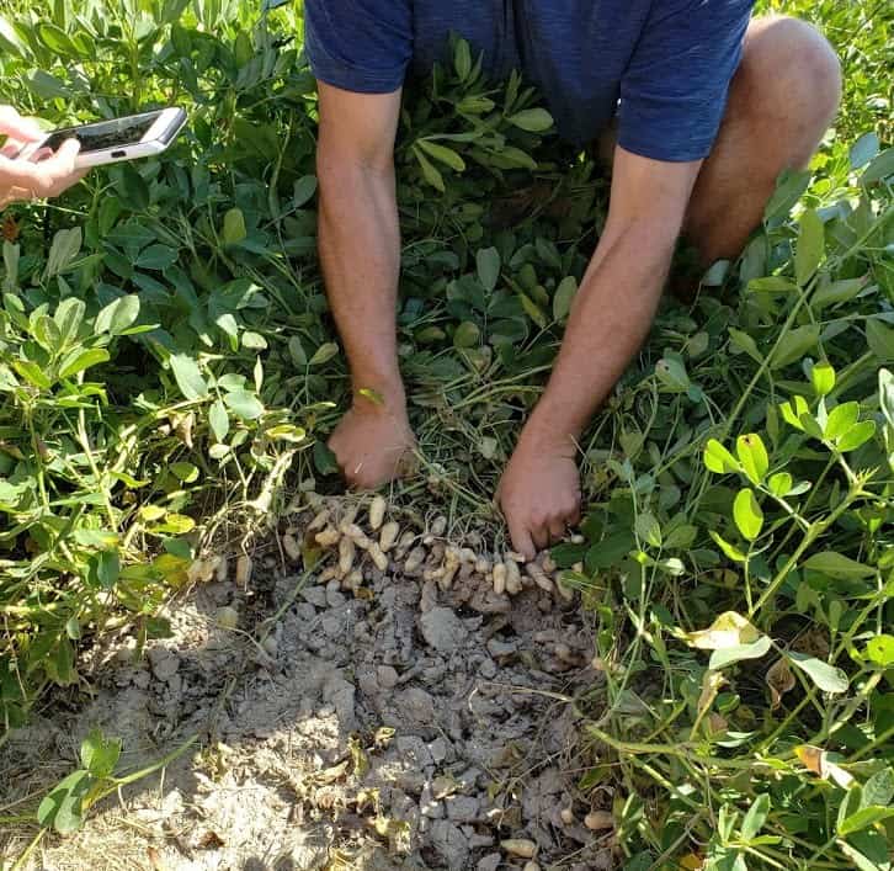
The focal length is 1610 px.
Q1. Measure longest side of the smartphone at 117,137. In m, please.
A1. 0.14

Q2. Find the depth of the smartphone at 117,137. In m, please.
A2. 1.35

